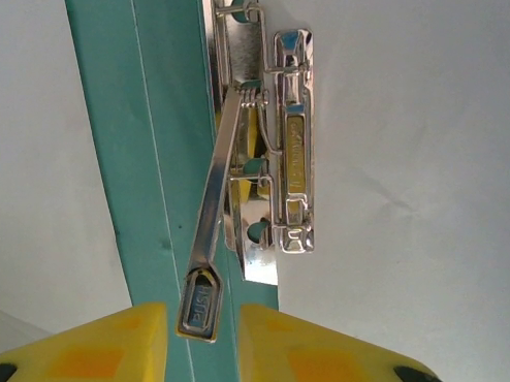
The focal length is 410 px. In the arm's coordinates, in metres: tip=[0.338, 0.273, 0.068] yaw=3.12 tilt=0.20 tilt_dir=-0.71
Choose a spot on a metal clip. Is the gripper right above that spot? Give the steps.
Metal clip: pixel (259, 182)
Going straight down, the gripper lands at: (203, 322)
Gap right in the picture ≈ 0.011 m
Gap up in the picture ≈ 0.018 m
Picture right, in the arm's axes = (cos(yaw), sin(yaw)) = (cos(3.12), sin(3.12)) = (-1.000, 0.022)
Picture up, in the arm's axes = (-sin(yaw), cos(yaw)) = (-0.022, -1.000)
Move = gap right · picture right + gap up · picture up = 0.011 · (-1.000, 0.022) + 0.018 · (-0.022, -1.000) = (-0.011, -0.018) m
New position = tip + move = (0.338, 0.273) + (-0.011, -0.018) = (0.327, 0.255) m
Distance to move = √((-0.011)² + (-0.018)²) = 0.021 m
Lined up (within 0.02 m)? 0.021 ≥ 0.02, so no
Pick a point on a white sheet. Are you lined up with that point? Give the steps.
White sheet: pixel (416, 14)
Going straight down, the gripper lands at: (203, 322)
Gap right in the picture ≈ 0.051 m
Gap up in the picture ≈ 0.068 m
Picture right, in the arm's axes = (cos(yaw), sin(yaw)) = (cos(3.12), sin(3.12)) = (-1.000, 0.022)
Picture up, in the arm's axes = (-sin(yaw), cos(yaw)) = (-0.022, -1.000)
Move = gap right · picture right + gap up · picture up = 0.051 · (-1.000, 0.022) + 0.068 · (-0.022, -1.000) = (-0.052, -0.067) m
New position = tip + move = (0.338, 0.273) + (-0.052, -0.067) = (0.286, 0.206) m
Distance to move = √((-0.052)² + (-0.067)²) = 0.085 m
Lined up (within 0.02 m)? 0.085 ≥ 0.02, so no
